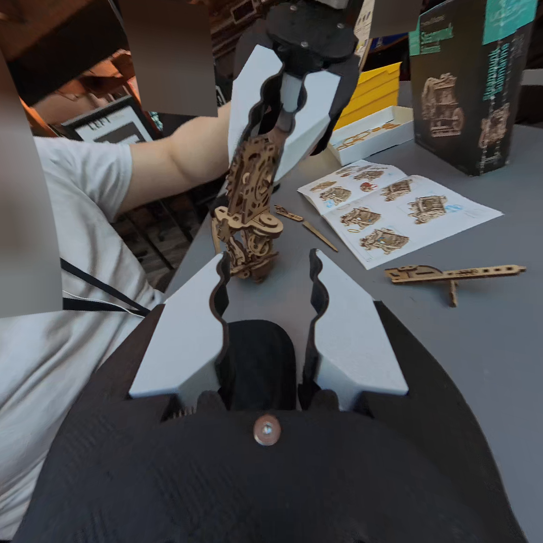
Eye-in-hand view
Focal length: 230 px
the spot at (430, 179)/the spot at (230, 181) closer to camera - The spot at (230, 181)
distance camera to the spot at (432, 222) - 254 mm
distance camera to the spot at (239, 333) - 220 mm
camera range to the spot at (310, 206) - 405 mm
